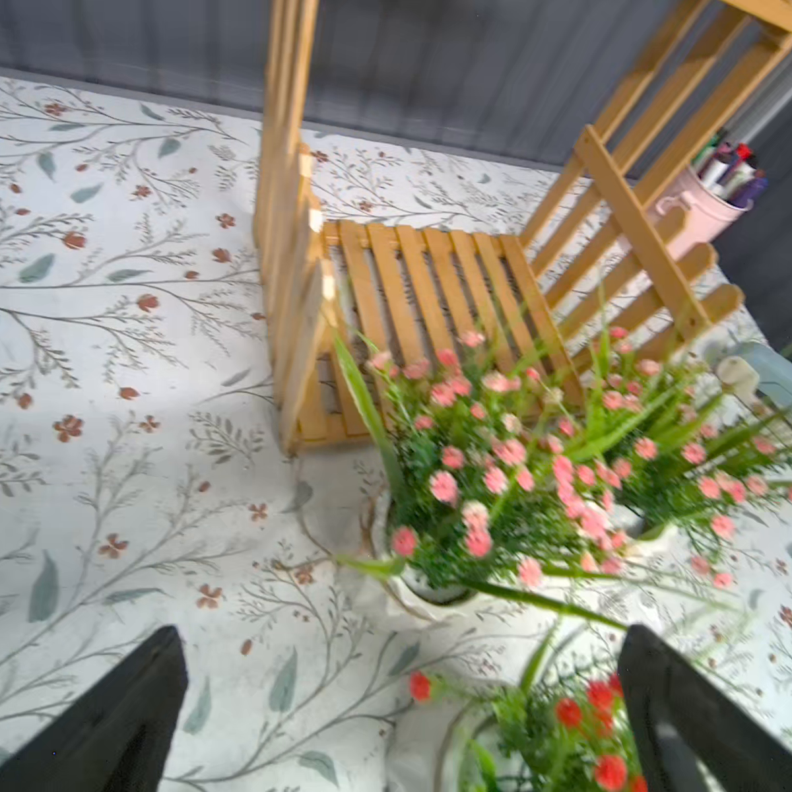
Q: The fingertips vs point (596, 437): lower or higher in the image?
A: lower
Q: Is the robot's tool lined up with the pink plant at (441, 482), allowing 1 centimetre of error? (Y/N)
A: N
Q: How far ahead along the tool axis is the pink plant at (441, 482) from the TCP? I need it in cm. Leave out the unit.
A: 8.4
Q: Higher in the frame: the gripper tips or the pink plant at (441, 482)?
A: the pink plant at (441, 482)
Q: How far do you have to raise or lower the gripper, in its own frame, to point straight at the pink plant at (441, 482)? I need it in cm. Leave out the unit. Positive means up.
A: -2.4
